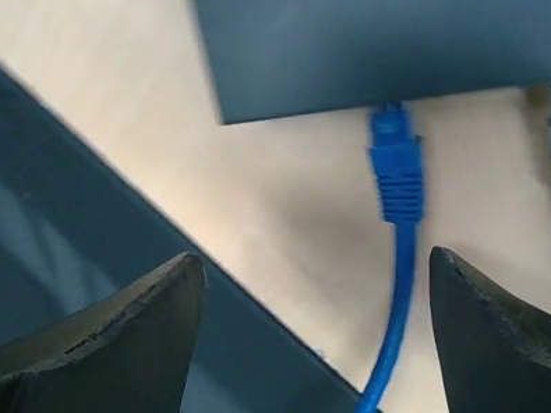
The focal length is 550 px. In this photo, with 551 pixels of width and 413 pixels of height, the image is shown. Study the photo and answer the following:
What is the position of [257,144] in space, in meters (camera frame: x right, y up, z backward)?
(-0.005, 0.019, -0.169)

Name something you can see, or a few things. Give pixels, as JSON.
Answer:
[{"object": "thin blue cable", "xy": [394, 329]}]

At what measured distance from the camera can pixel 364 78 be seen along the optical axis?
127mm

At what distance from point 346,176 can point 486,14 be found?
63mm

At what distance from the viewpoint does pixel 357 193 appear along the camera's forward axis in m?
0.16

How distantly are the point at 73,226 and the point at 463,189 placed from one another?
0.451 ft

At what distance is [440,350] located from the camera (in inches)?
5.30

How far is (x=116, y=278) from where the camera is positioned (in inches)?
8.25

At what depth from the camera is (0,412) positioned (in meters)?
0.06

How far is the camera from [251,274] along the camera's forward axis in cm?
18.8

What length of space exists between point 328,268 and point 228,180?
0.139 ft

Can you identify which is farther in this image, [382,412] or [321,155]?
[382,412]

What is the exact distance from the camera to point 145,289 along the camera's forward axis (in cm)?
11.8

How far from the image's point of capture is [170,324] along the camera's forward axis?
12.5 cm

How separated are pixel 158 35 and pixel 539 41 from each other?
0.351 feet

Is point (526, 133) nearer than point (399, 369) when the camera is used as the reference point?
Yes

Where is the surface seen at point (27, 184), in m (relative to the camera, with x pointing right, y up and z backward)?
(-0.088, 0.008, -0.206)

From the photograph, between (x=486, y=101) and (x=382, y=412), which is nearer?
(x=486, y=101)
